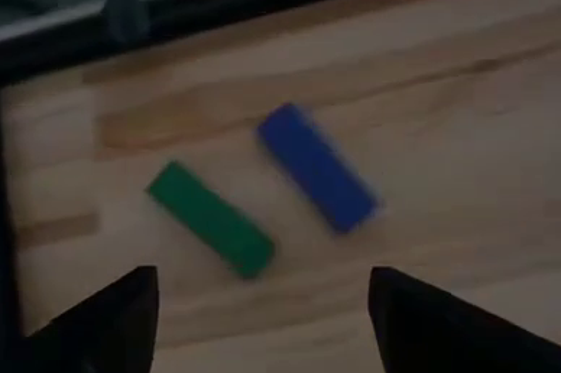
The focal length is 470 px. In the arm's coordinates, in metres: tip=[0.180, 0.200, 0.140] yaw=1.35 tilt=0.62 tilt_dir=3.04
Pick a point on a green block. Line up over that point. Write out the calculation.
Green block: pixel (213, 219)
Spot straight below the gripper: (266, 315)
Error right in the picture ~ -0.028 m
Error up in the picture ~ 0.050 m
Picture right, in the arm's axes = (cos(yaw), sin(yaw)) = (cos(1.35), sin(1.35)) = (0.219, 0.976)
Picture up, in the arm's axes = (-sin(yaw), cos(yaw)) = (-0.976, 0.219)
Move = error right * picture right + error up * picture up = -0.028 * (0.219, 0.976) + 0.050 * (-0.976, 0.219) = (-0.055, -0.016) m
Target = tip + move = (0.180, 0.200) + (-0.055, -0.016) = (0.125, 0.184) m
Length of the move = sqrt((-0.055)**2 + (-0.016)**2) = 0.057 m
Lined up already (within 0.02 m)? 0.057 >= 0.02, so no
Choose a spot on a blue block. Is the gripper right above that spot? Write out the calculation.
Blue block: pixel (320, 166)
Spot straight below the gripper: (266, 315)
Error right in the picture ~ 0.031 m
Error up in the picture ~ 0.077 m
Picture right, in the arm's axes = (cos(yaw), sin(yaw)) = (cos(1.35), sin(1.35)) = (0.219, 0.976)
Picture up, in the arm's axes = (-sin(yaw), cos(yaw)) = (-0.976, 0.219)
Move = error right * picture right + error up * picture up = 0.031 * (0.219, 0.976) + 0.077 * (-0.976, 0.219) = (-0.068, 0.047) m
Target = tip + move = (0.180, 0.200) + (-0.068, 0.047) = (0.112, 0.247) m
Length of the move = sqrt((-0.068)**2 + 0.047**2) = 0.083 m
Lined up (within 0.02 m)? 0.083 >= 0.02, so no
